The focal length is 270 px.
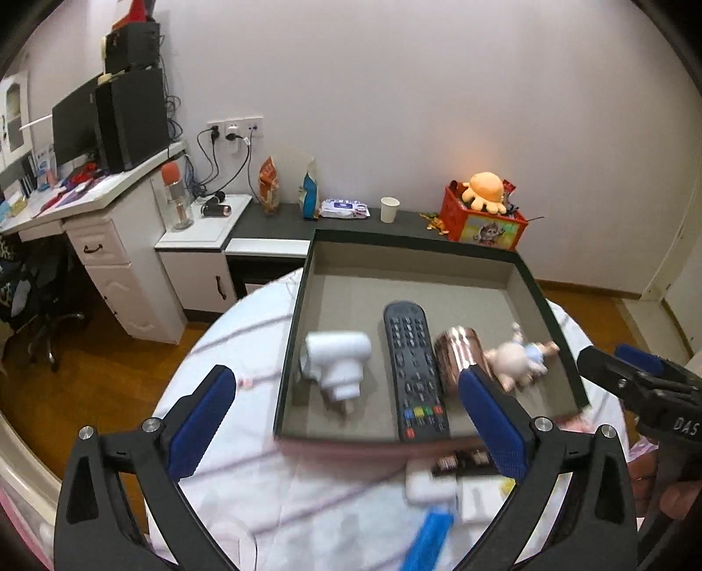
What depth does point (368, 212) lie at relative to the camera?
1.072 metres

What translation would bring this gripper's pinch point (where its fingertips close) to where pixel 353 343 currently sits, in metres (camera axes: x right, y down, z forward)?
(0.008, 0.008, 0.081)

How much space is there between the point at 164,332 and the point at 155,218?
476 millimetres

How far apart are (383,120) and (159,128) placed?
88.3cm

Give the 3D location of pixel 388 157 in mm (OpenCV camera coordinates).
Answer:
(179, -528, 991)

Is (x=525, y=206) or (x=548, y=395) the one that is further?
(x=525, y=206)

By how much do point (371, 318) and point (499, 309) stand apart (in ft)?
0.571

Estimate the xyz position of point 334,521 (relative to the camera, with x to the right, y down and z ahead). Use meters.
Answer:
(-0.007, 0.175, 0.148)

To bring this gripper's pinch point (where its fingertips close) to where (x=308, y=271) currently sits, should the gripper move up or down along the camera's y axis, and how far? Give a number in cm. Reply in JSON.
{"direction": "up", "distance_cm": 5.4}

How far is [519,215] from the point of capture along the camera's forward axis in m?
0.926

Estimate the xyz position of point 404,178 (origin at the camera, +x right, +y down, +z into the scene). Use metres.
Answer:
(0.250, -0.464, 1.048)

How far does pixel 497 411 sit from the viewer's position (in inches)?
2.89

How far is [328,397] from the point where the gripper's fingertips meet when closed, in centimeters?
11.3

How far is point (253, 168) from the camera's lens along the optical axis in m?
1.020

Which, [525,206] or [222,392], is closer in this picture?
[222,392]

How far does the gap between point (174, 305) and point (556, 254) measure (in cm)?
206.5

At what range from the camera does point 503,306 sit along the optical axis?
0.319 m

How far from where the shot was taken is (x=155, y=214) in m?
0.808

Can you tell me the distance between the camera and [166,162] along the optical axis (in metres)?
0.818

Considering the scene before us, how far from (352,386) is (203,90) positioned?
1.181m

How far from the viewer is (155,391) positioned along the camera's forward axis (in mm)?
860

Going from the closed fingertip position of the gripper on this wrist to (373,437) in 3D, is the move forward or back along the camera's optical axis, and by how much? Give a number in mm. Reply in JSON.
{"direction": "forward", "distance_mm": 71}

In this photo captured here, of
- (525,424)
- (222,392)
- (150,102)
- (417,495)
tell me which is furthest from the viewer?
(150,102)

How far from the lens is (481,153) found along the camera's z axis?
0.936m

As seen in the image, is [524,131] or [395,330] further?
[524,131]

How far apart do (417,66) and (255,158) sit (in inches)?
29.30

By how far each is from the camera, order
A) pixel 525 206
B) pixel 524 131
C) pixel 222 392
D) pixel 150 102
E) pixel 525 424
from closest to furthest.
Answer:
pixel 525 424, pixel 222 392, pixel 150 102, pixel 524 131, pixel 525 206
